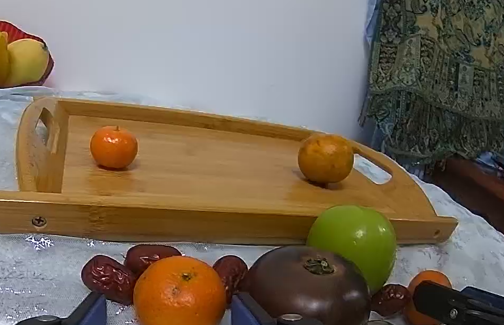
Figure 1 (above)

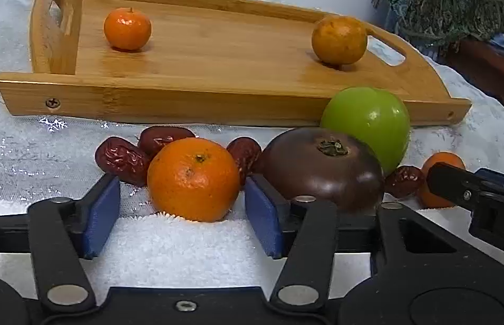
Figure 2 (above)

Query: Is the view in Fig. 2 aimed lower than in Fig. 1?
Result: Yes
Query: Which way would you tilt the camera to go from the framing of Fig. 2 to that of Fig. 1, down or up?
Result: Up
